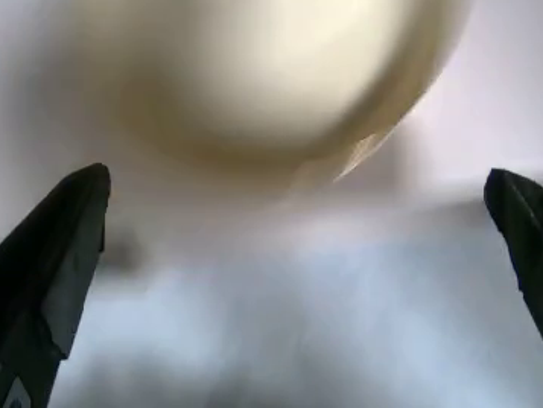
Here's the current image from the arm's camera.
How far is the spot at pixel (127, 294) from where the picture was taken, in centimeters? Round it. Estimated at 64cm.
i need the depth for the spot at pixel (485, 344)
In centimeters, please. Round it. About 57cm from the camera.
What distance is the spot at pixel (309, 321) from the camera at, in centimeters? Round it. 60cm.
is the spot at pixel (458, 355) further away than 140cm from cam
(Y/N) N
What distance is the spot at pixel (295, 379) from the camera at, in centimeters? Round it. Approximately 60cm.
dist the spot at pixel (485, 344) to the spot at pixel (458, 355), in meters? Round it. ~0.03m
